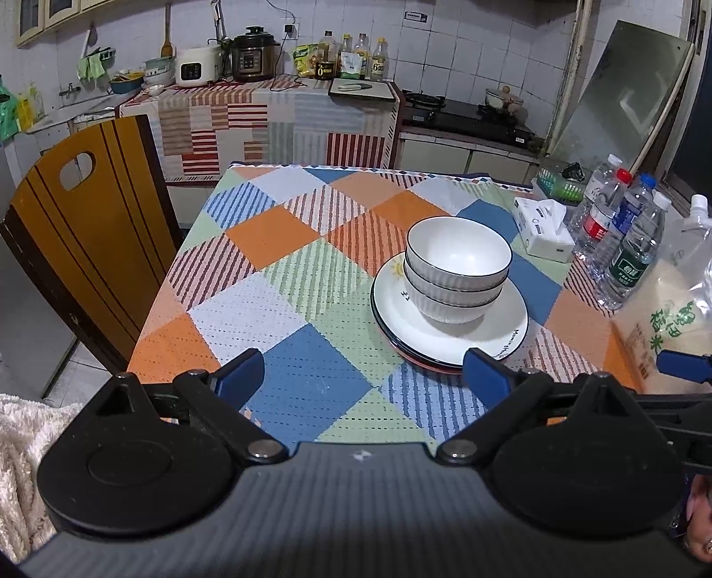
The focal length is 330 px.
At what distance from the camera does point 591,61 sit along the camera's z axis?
862 millimetres

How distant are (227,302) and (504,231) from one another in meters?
0.500

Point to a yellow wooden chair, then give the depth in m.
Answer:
(89, 231), 0.445 m

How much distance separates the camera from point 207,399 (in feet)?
0.247

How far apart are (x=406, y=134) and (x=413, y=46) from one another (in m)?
0.563

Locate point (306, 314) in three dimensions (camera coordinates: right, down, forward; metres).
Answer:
(-0.068, 0.050, 0.418)

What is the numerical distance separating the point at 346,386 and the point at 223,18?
180.7 centimetres

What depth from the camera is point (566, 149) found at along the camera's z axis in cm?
102.8

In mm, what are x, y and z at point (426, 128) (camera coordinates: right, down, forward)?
(291, -647, 1349)

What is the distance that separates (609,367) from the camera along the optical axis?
37.9cm

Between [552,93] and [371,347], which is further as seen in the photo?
[552,93]

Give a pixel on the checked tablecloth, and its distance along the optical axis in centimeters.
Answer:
(285,311), 41.6 centimeters

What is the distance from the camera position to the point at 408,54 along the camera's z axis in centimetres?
141.3

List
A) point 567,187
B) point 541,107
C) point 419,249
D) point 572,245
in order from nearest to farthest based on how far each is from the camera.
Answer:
point 419,249
point 572,245
point 567,187
point 541,107

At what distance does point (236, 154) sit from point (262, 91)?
31.6 centimetres

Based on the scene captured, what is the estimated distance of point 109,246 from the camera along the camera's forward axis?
1.638 feet

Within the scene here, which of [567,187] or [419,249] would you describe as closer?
[419,249]

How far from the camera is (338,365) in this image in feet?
1.210

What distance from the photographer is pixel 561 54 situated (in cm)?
108.9
